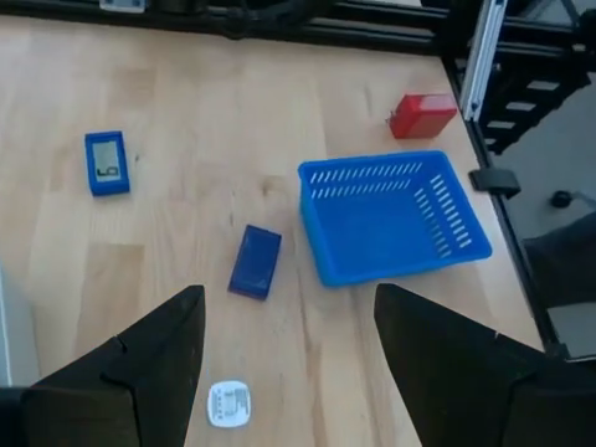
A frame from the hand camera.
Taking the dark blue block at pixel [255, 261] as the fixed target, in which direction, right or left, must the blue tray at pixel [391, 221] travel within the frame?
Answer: left
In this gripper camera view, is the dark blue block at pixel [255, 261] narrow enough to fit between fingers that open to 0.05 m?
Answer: yes
